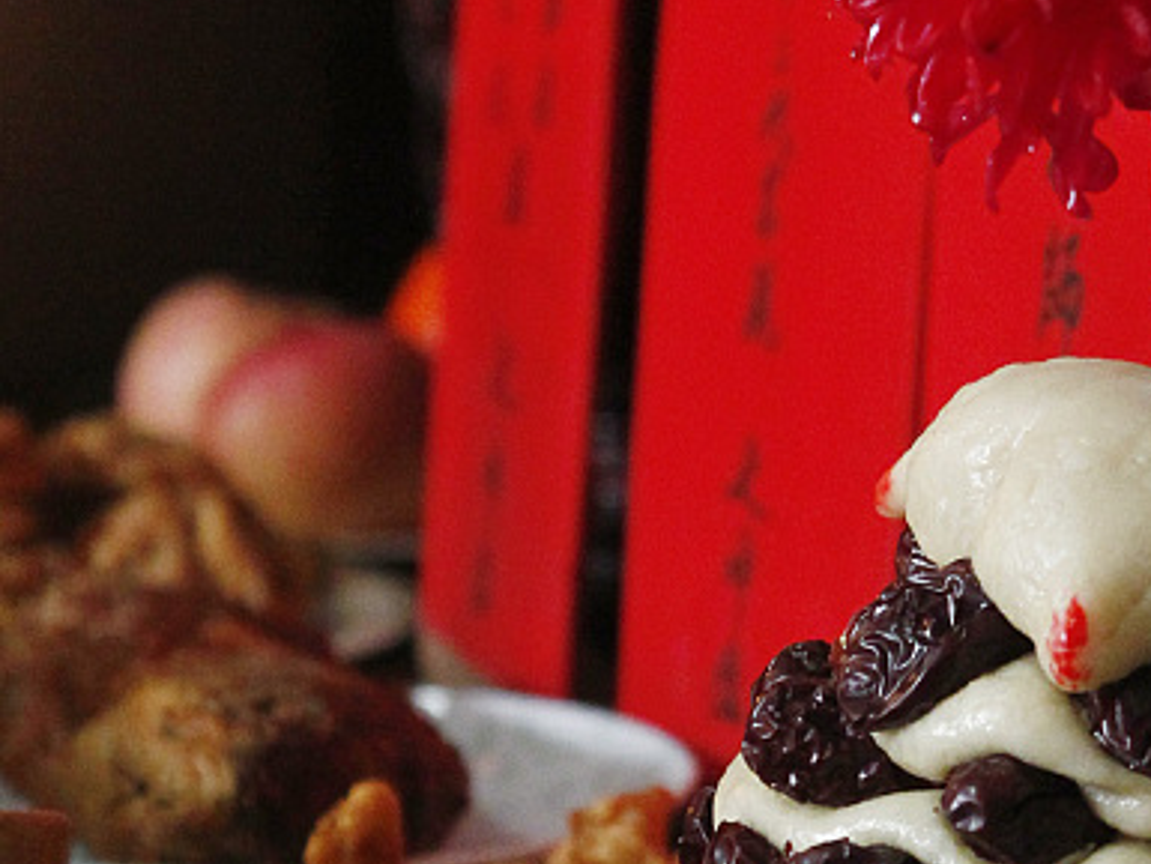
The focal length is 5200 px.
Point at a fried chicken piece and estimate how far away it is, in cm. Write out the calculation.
Location: (222, 742)
Edges: (1, 713), (467, 772)
Size in pixels = √((467 - 1)² + (772 - 713)²) = 470 px
True size ≈ 9.4 cm
Distance = focal length · true size / size in pixels = 5200 · 9.4 / 470 = 104.0 cm
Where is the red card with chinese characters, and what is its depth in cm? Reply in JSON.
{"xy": [820, 213], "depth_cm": 103.8}
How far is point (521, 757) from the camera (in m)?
1.13
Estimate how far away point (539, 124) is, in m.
1.21
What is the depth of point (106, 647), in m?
1.08
